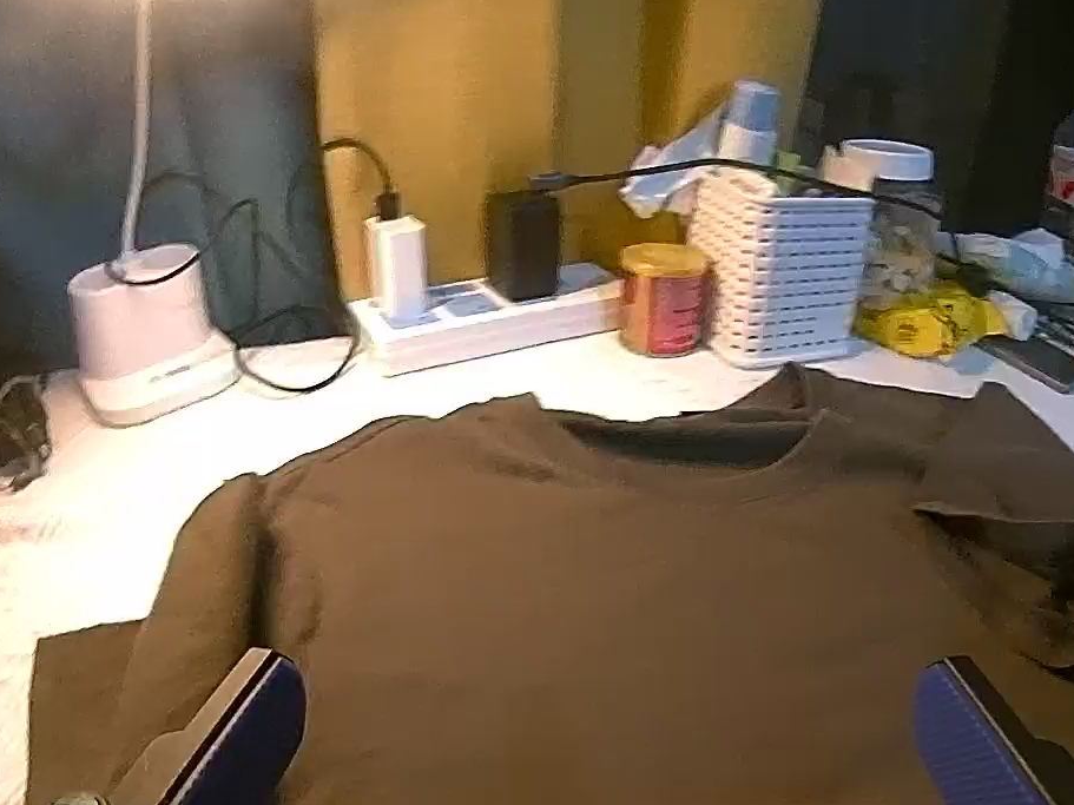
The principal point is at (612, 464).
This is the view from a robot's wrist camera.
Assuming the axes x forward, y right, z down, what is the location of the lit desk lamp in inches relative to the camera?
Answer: [14.5, -11.0, -3.4]
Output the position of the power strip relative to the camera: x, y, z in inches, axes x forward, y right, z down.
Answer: [17.4, -3.1, -3.4]
